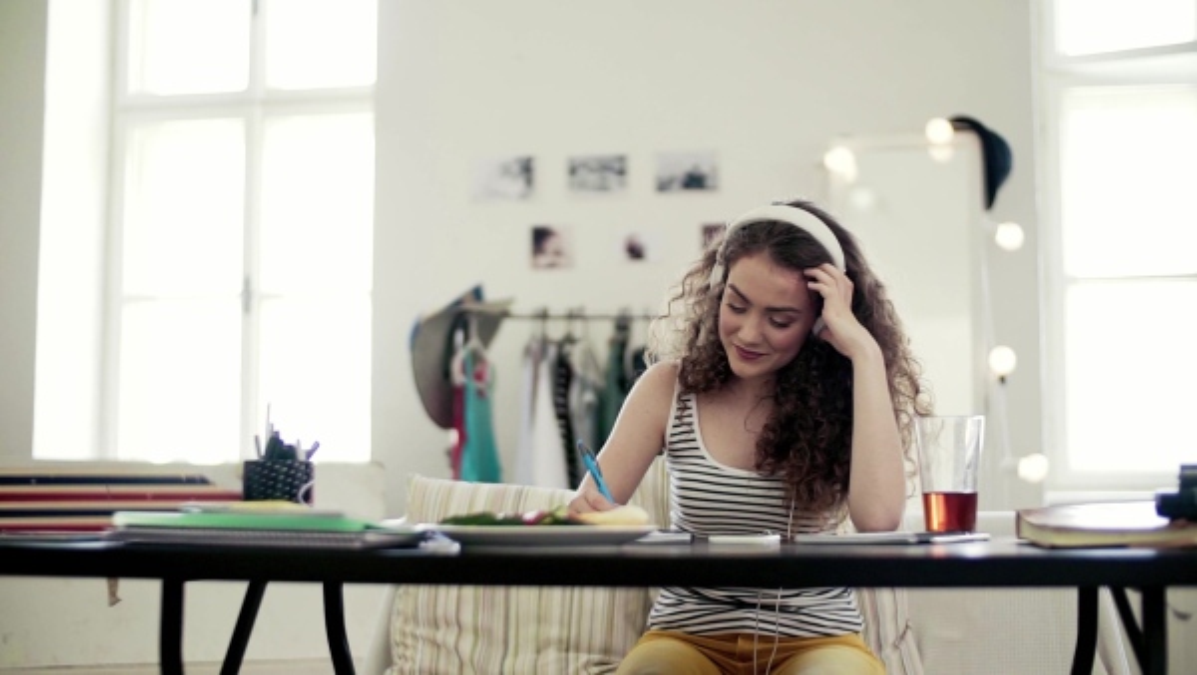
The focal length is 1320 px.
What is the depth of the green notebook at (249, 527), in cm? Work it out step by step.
Opposite edges: (111, 523), (424, 533)
Real span ≈ 28.7 cm
Span in pixels = √((424 − 111)² + (533 − 523)²) = 313 px
Distance from the camera = focal length × real span ÷ span in pixels = 1320 × 28.7 ÷ 313 = 121.0 cm
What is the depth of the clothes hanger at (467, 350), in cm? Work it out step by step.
Opposite edges: (474, 314), (474, 384)
Real span ≈ 23.0 cm
Span in pixels = 384 − 314 = 70 px
Distance from the camera = focal length × real span ÷ span in pixels = 1320 × 23.0 ÷ 70 = 433.7 cm
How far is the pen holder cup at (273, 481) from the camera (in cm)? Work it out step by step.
Opposite edges: (241, 478), (312, 481)
Real span ≈ 7.8 cm
Span in pixels = √((312 − 241)² + (481 − 478)²) = 71 px
Distance from the camera = focal length × real span ÷ span in pixels = 1320 × 7.8 ÷ 71 = 145.0 cm
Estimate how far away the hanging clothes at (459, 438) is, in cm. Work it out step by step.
Opposite edges: (461, 385), (455, 479)
Real span ≈ 30.9 cm
Span in pixels = √((461 − 455)² + (479 − 385)²) = 94 px
Distance from the camera = focal length × real span ÷ span in pixels = 1320 × 30.9 ÷ 94 = 433.9 cm
